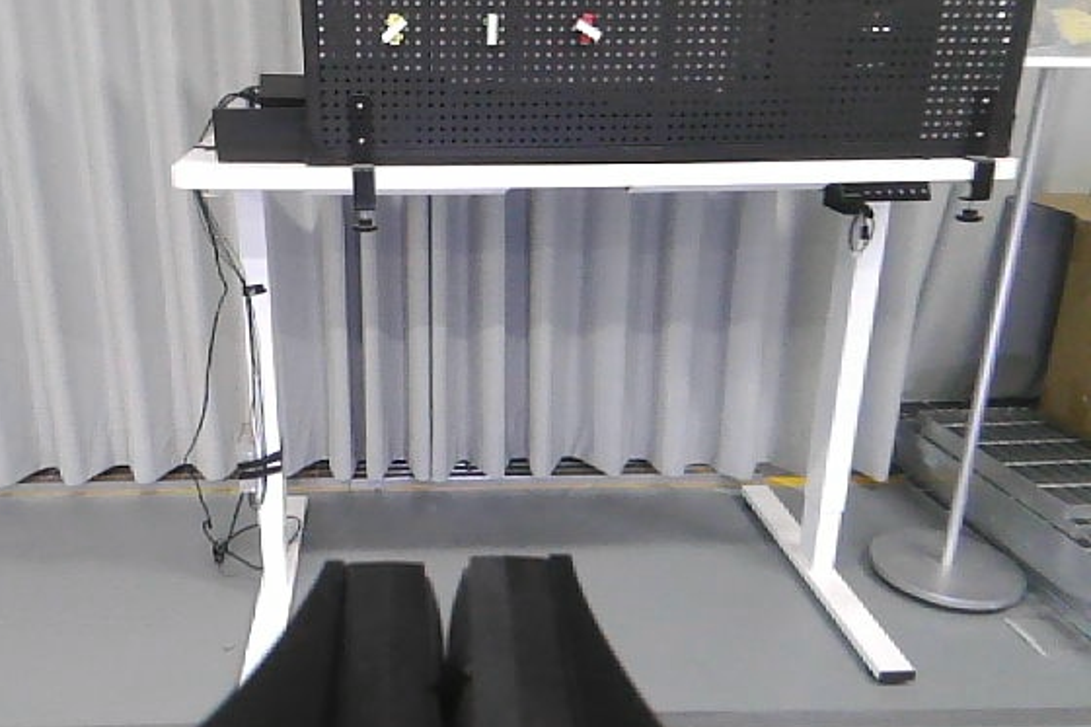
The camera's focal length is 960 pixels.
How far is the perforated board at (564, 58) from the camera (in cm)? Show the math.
Real size ≈ 97.5 cm
Edge pixels: (306, 58), (1021, 58)
Size in the image = 1021 − 306 = 715 px
Depth = focal length × real size / size in the image = 960 × 97.5 / 715 = 130.9 cm
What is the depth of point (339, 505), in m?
2.167
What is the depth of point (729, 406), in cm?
220.6
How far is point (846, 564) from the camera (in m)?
1.936
